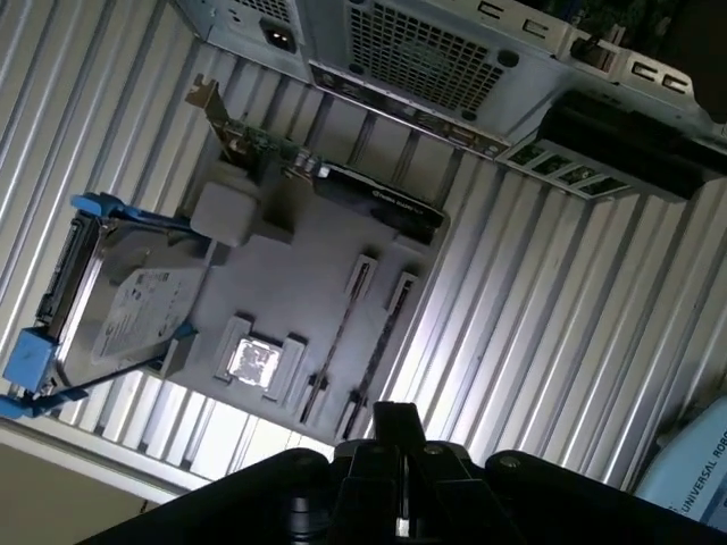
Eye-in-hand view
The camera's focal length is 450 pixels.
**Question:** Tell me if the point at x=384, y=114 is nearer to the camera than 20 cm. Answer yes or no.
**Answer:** No

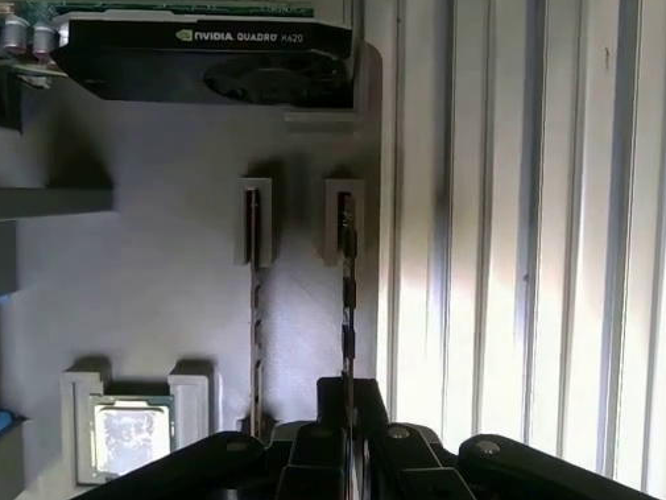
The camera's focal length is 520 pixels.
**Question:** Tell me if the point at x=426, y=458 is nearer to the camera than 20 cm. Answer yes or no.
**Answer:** Yes

